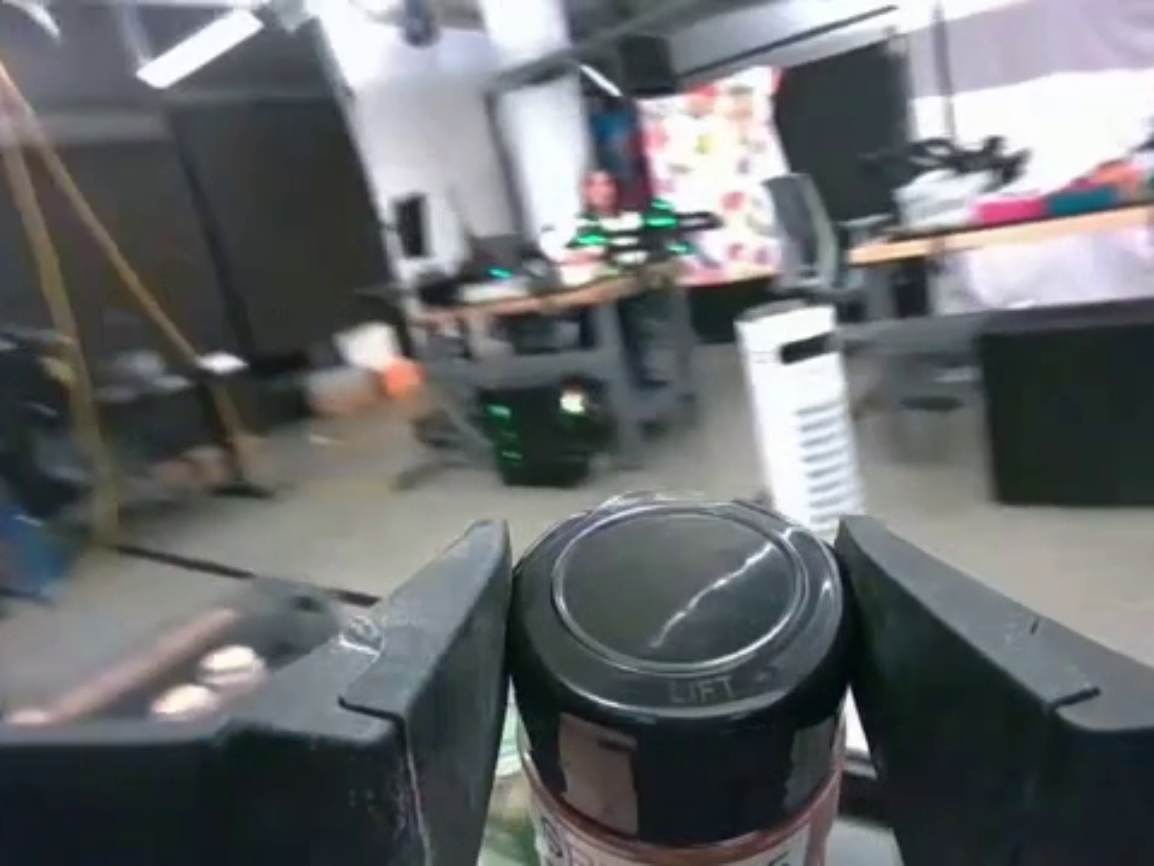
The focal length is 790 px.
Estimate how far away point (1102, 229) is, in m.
2.34
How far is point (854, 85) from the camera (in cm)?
362.8
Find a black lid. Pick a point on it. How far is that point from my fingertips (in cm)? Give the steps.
Where the fingertips would meet: pixel (689, 558), depth ≈ 10.9 cm
Black lid: pixel (679, 626), depth ≈ 9.2 cm
Ahead = object depth - fingertip depth = 9.2 - 10.9 = -1.7 cm
Right of the fingertips ≈ -0.3 cm
Down from the fingertips ≈ 0.5 cm
Straight-line distance = √(ahead² + right² + down²) = √((-1.7)² + (-0.3)² + 0.5²) = 1.8 cm
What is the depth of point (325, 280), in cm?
526.0
